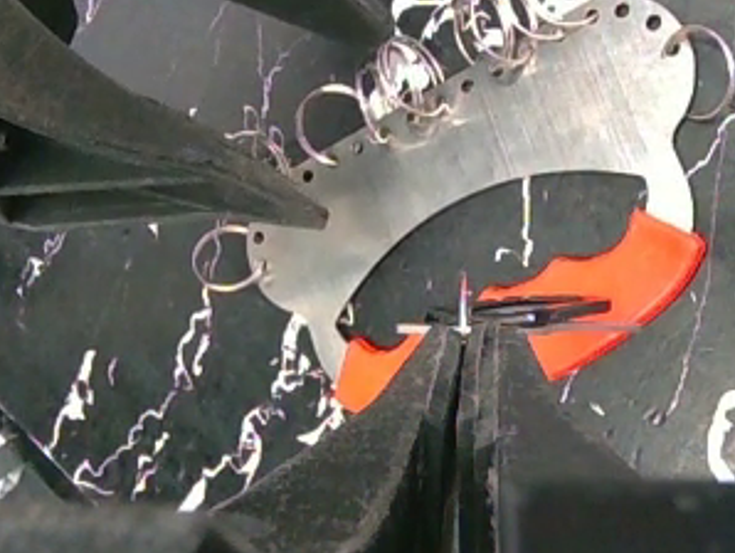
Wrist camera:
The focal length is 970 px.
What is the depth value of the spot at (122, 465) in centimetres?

34.9

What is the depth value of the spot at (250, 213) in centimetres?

25.3

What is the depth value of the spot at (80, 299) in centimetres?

36.2

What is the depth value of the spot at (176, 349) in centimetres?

33.5

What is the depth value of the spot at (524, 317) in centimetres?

25.3

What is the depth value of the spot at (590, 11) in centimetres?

24.8

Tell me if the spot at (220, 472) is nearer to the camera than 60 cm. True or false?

true

